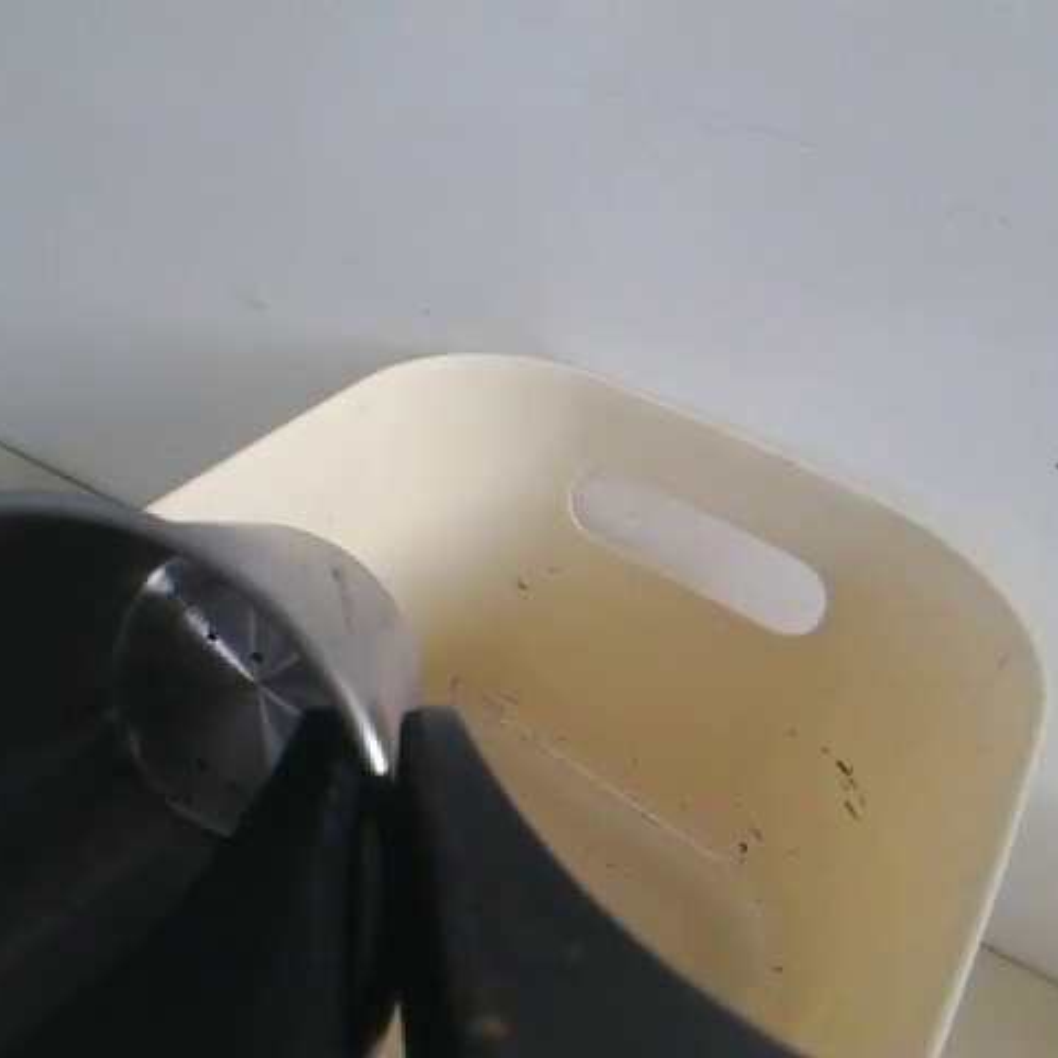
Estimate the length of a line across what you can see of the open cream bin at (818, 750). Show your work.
True size ≈ 18.5 cm
Opposite edges: (377, 374), (989, 913)
Apparent size = √((989 - 377)² + (913 - 374)²) = 816 px
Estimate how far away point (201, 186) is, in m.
0.354
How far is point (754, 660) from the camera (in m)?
0.312
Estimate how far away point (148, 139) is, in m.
0.357
